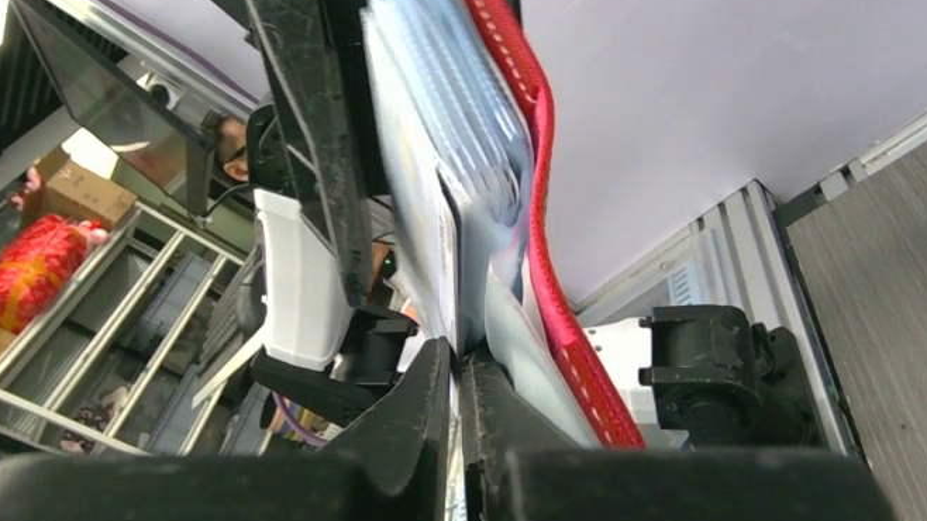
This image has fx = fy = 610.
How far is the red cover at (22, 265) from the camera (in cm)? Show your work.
Actual size ≈ 37.2 cm
Opposite edges: (2, 250), (57, 293)
Size in the image = √((57 - 2)² + (293 - 250)²) = 70 px
Depth = focal length · actual size / size in the image = 610 · 37.2 / 70 = 324.2 cm
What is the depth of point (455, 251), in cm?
13.8
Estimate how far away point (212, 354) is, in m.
0.81
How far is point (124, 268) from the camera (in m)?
3.92
